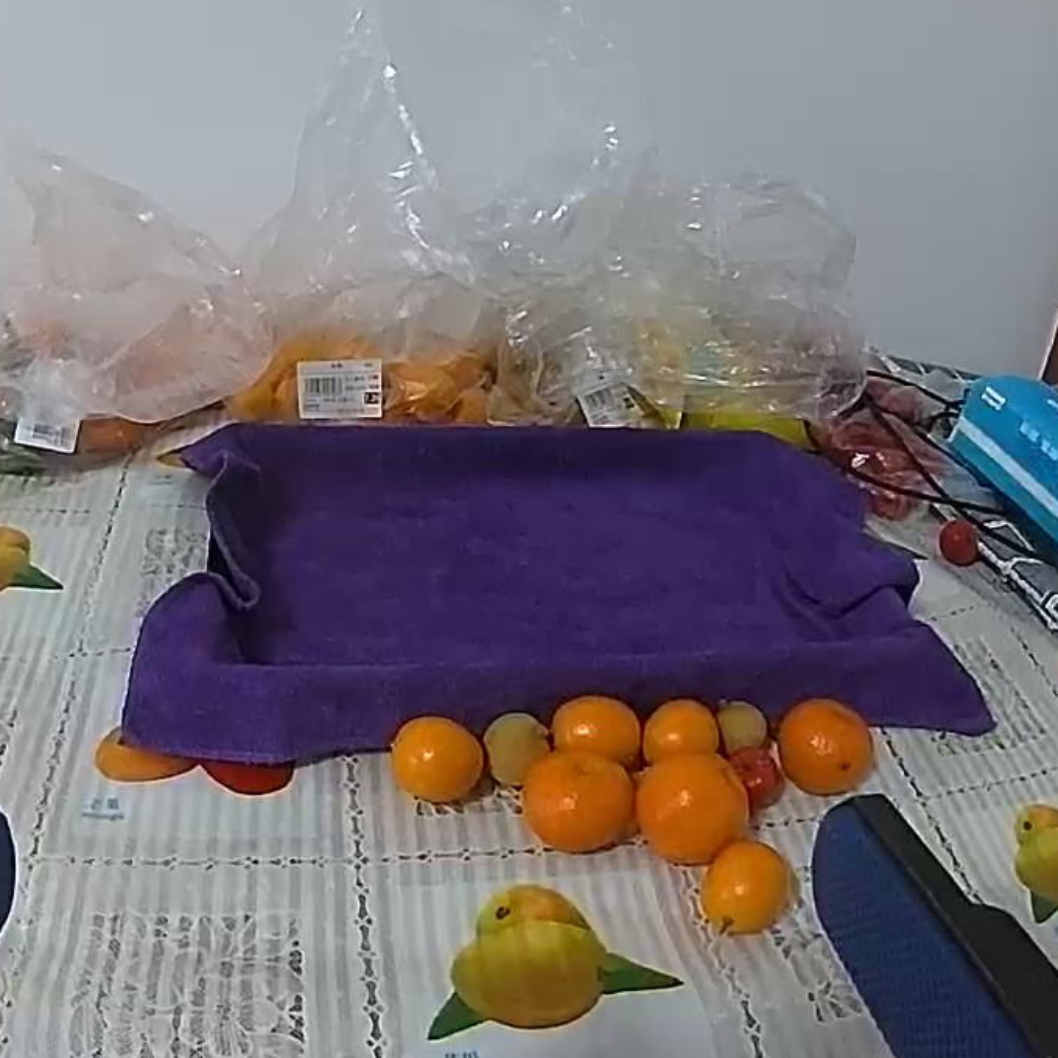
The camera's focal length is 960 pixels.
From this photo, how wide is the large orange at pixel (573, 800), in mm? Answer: 41
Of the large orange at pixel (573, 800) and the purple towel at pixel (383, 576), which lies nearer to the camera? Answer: large orange
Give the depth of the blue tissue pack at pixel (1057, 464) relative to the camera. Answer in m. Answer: 0.505
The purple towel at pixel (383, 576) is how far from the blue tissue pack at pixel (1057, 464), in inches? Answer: 16.8
